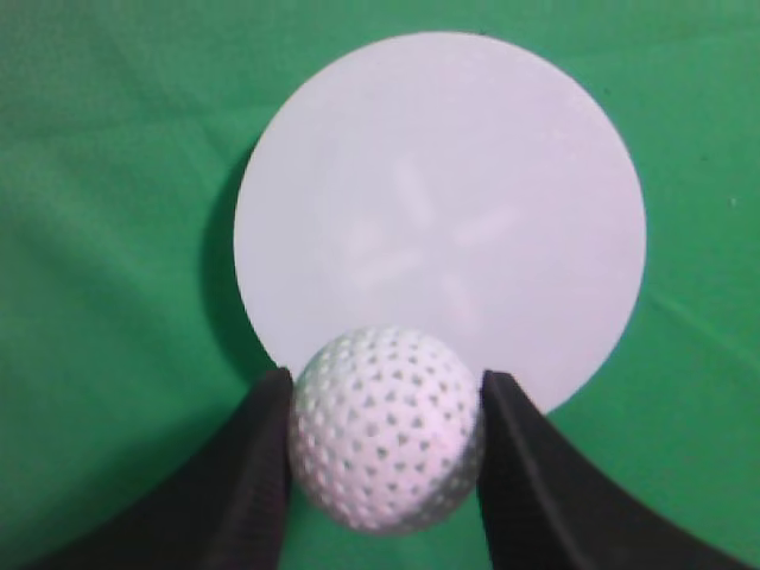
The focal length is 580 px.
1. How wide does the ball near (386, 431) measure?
0.034 m
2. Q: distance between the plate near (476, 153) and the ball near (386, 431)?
0.098 m
